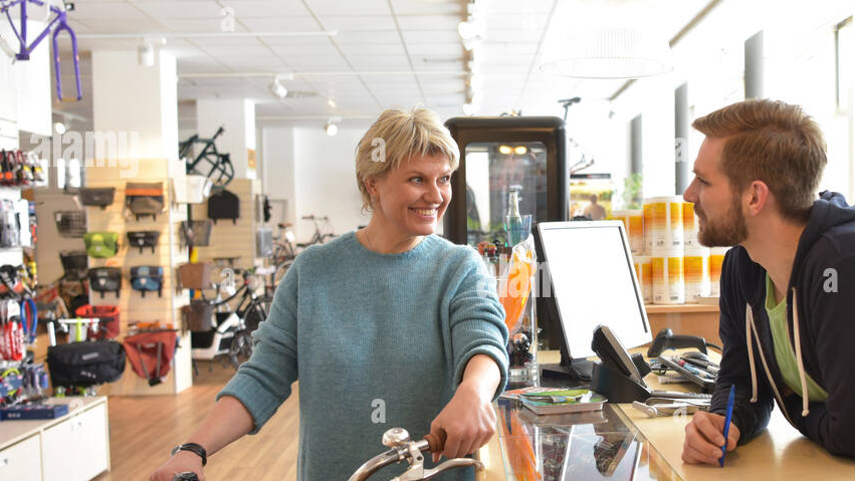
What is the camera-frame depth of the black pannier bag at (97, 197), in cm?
909.4
